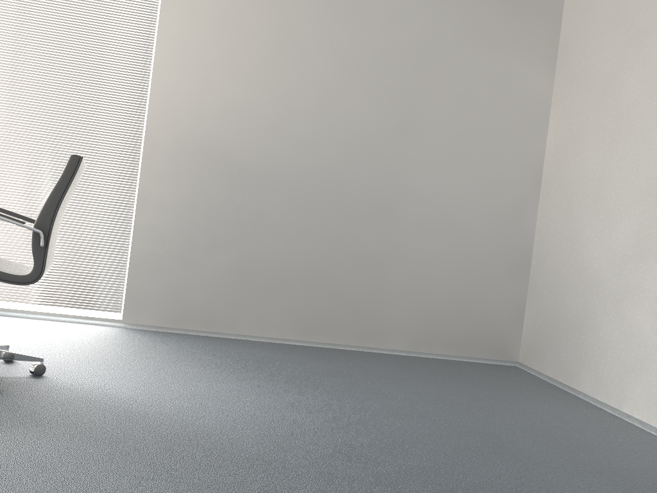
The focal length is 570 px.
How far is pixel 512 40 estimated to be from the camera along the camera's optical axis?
4.52 meters

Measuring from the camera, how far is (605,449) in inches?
105

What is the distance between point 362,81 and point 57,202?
2590 millimetres

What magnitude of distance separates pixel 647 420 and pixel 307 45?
3334 mm

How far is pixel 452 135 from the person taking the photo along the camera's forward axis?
447cm

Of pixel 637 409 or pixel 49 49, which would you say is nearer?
pixel 637 409

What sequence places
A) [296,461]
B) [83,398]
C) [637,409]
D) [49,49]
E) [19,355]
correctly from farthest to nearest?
[49,49] → [637,409] → [19,355] → [83,398] → [296,461]

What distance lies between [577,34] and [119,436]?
4169 millimetres

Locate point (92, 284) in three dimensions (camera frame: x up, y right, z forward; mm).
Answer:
(-280, -1737, 4180)

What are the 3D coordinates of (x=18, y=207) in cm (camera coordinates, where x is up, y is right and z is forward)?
(28, -223, 409)

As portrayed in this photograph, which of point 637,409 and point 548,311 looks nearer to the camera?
point 637,409

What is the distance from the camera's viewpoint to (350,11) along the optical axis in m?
4.33

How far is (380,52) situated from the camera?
4370 millimetres

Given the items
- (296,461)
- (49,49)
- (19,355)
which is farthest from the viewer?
(49,49)

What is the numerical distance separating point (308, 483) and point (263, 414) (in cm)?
70

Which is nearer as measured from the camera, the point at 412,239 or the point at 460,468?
the point at 460,468

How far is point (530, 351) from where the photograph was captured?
443 centimetres

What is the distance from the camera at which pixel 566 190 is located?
4.21 metres

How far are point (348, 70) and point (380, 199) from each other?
3.31ft

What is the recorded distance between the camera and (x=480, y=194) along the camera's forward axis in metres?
4.51

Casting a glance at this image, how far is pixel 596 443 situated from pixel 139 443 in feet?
6.84

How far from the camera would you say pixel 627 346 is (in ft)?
11.0

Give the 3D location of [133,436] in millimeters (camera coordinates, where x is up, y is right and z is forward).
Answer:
(-699, -716, 2091)
